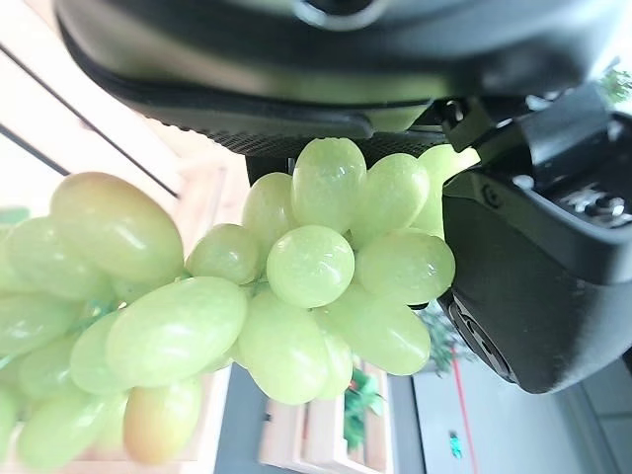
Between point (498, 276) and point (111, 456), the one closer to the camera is point (498, 276).
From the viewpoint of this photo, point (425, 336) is 8.5 cm away.
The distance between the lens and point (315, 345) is 8.2 cm.
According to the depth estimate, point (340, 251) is 7.6 cm from the camera.
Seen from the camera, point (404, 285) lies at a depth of 7.8 cm.
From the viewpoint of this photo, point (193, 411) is 9.3 cm away.
